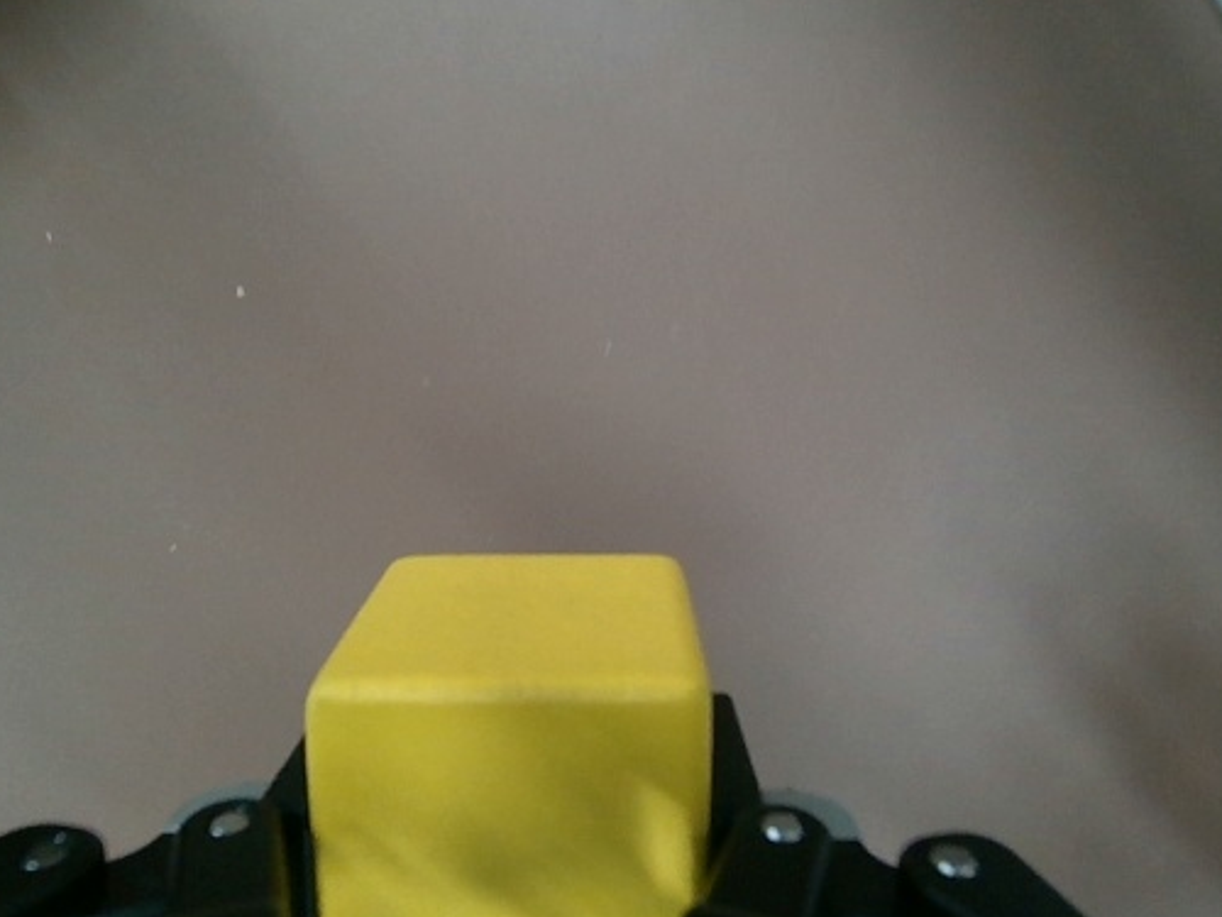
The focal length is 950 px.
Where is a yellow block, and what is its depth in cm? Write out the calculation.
Pixel: (509, 727)
Opposite edges: (309, 769), (707, 769)
Span in the image = 707 - 309 = 398 px
Physical span ~ 4.9 cm
Depth = focal length * physical span / span in the image = 950 * 4.9 / 398 = 11.7 cm
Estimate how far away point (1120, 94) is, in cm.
45.4
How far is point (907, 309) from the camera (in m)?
0.476
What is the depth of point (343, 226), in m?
0.478
